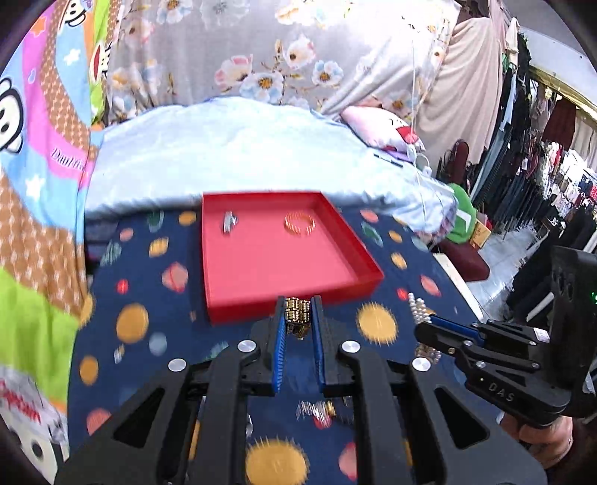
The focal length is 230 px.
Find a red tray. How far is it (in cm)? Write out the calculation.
Pixel: (258, 263)
Edge pixels: (202, 259), (361, 242)
Size in the image = √((361 - 202)² + (259 - 242)²) = 160 px
True size ≈ 25.5 cm
Distance = focal length × true size / size in the image = 230 × 25.5 / 160 = 36.7 cm
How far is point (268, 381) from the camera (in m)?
0.061
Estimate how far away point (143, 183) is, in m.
0.388
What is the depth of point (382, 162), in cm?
84.7
